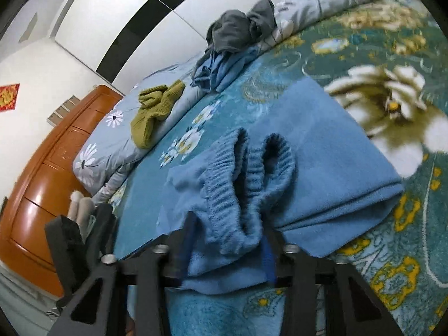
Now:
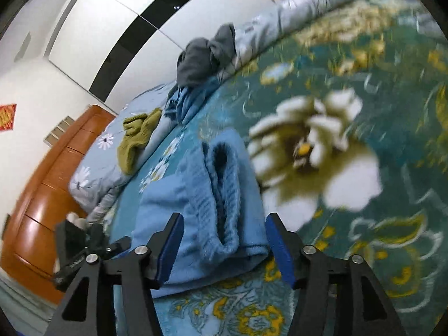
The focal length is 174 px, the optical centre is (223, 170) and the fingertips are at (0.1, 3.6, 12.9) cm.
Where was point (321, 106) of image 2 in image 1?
[392, 75]
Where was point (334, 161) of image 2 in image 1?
[422, 116]
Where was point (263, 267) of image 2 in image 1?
[392, 216]
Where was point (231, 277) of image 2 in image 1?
[356, 238]
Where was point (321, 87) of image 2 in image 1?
[385, 61]
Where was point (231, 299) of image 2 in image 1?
[359, 266]
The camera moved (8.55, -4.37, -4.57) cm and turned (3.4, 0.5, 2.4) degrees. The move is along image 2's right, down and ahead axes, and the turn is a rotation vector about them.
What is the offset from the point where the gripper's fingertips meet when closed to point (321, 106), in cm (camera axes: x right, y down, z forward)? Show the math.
Same point in image 1: (392, 75)
Lens distortion: too large to triangulate
Depth ≈ 15.4 cm
Right of the camera ≈ 10.3 cm
Down from the camera ≈ -6.7 cm
Offset = (right, down, depth) − fingertips = (10.3, -6.7, 15.4) − (0.1, 3.6, 12.9) = (10.2, -10.3, 2.5) cm
Between the fingers? no
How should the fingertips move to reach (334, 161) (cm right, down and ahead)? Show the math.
Same point in image 1: (422, 116)
Lens distortion: too large to triangulate
Depth ≈ 11.7 cm
Right of the camera ≈ 8.8 cm
Down from the camera ≈ -0.7 cm
Offset = (right, down, depth) − fingertips = (8.8, -0.7, 11.7) − (0.1, 3.6, 12.9) = (8.7, -4.3, -1.2) cm
Between the fingers? no
